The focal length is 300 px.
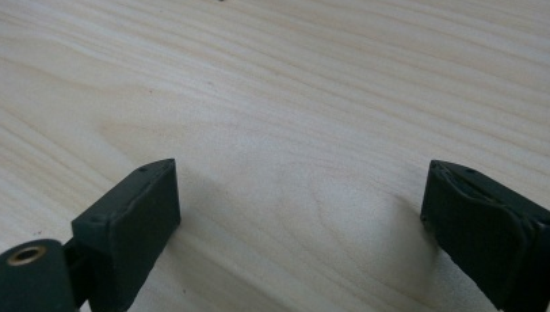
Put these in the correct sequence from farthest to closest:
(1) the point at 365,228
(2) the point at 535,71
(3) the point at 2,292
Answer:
(2) the point at 535,71 > (1) the point at 365,228 > (3) the point at 2,292

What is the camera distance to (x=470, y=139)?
11.6cm

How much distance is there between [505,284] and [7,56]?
20.4 centimetres

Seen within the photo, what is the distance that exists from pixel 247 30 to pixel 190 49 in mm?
30

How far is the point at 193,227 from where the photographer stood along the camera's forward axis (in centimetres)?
10.0

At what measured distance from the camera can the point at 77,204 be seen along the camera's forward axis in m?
0.104

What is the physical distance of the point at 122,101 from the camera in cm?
12.5

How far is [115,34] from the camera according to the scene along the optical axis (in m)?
0.144

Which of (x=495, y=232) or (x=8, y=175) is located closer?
(x=495, y=232)

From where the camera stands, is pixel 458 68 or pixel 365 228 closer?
pixel 365 228

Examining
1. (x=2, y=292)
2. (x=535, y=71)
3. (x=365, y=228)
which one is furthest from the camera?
(x=535, y=71)

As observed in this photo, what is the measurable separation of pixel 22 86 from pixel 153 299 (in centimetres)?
11.3

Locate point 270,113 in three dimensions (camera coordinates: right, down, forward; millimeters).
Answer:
(-2, -18, 122)

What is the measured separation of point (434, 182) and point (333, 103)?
56 mm

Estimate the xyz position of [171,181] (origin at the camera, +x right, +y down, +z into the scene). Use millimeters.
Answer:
(-29, 7, 82)

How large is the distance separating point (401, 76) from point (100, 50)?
141 millimetres

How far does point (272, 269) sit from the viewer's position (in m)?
0.094

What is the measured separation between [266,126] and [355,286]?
6.6cm

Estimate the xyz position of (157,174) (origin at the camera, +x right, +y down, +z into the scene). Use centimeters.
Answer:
(-3.0, 0.5, 7.6)

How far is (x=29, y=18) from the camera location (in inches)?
5.91

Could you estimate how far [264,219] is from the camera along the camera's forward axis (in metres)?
0.102

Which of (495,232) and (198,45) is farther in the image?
(198,45)

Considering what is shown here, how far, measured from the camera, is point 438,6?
0.155m
